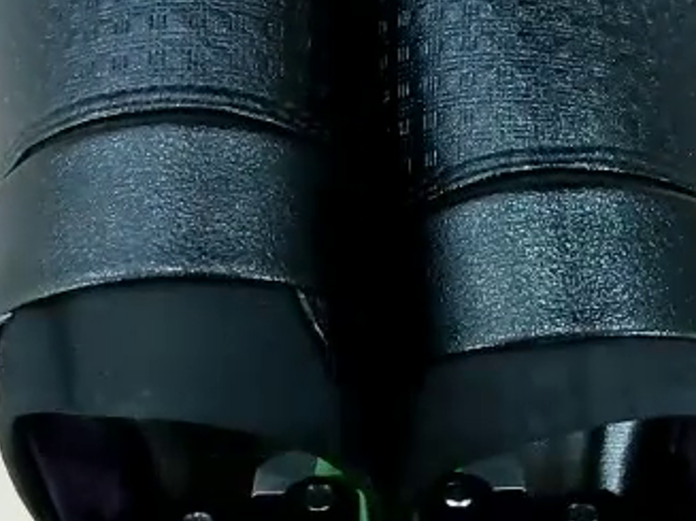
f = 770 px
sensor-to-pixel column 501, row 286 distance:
10.8 cm.
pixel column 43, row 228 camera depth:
10.7 cm.
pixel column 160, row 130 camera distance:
10.6 cm.
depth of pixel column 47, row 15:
11.3 cm.
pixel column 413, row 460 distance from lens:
11.0 cm.
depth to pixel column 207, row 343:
10.1 cm.
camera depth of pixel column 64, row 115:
10.9 cm.
